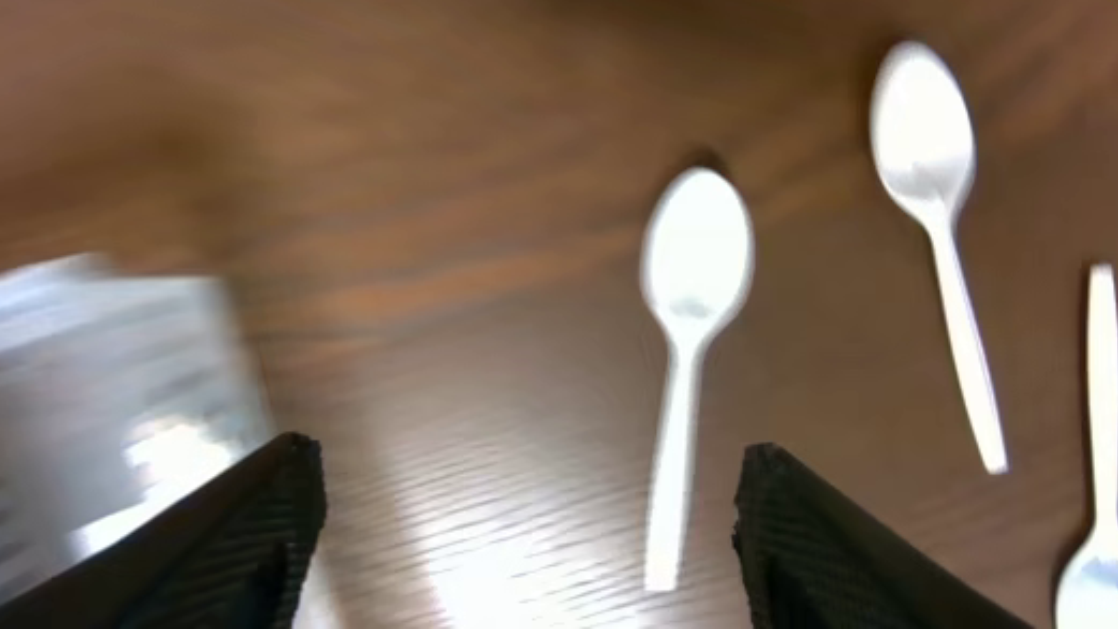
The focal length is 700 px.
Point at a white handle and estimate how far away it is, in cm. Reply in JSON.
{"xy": [964, 335], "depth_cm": 27.4}
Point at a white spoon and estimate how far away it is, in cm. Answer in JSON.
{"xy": [696, 245], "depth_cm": 27.4}
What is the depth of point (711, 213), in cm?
27.3
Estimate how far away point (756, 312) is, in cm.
27.7
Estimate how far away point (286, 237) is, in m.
0.282
